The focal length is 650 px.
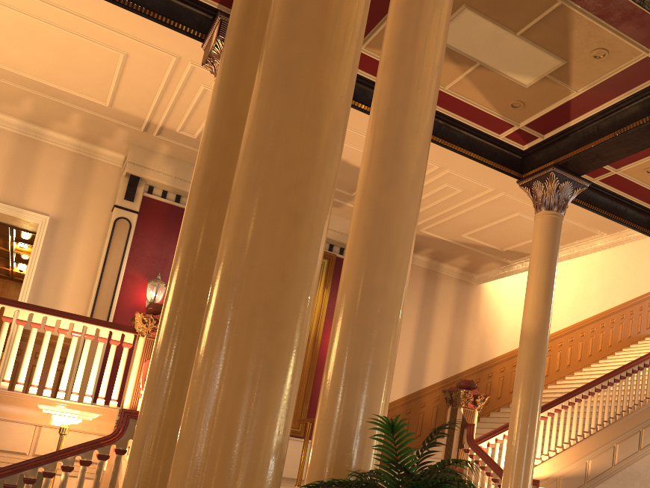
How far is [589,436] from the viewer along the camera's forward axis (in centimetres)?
938

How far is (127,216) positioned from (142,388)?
4.83m

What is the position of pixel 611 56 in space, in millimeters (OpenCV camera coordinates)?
(2805, -1829, 6642)

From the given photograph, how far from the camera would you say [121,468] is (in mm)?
6475

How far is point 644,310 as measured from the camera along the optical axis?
16.0 m

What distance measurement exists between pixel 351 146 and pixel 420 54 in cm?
597

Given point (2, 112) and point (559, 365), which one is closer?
point (2, 112)

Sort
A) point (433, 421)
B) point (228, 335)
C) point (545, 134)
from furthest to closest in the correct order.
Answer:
1. point (433, 421)
2. point (545, 134)
3. point (228, 335)

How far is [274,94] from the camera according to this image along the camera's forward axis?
2.26 metres

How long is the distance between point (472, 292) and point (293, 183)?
12.2 m

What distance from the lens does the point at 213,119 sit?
3.11 metres

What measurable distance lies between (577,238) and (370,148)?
877cm

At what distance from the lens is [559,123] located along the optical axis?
7880mm

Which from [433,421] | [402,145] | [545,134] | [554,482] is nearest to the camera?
[402,145]

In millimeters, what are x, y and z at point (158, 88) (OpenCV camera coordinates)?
(-2208, -1997, 9079)

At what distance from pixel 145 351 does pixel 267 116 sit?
5273 millimetres

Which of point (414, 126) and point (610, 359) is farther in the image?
point (610, 359)

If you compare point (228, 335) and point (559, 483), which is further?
point (559, 483)

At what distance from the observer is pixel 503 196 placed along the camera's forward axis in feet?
33.4

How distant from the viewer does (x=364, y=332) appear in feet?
10.2

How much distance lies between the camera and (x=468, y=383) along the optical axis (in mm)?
8637

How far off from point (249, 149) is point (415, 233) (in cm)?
138

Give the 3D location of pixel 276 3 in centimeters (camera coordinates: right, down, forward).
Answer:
(-18, -83, 244)
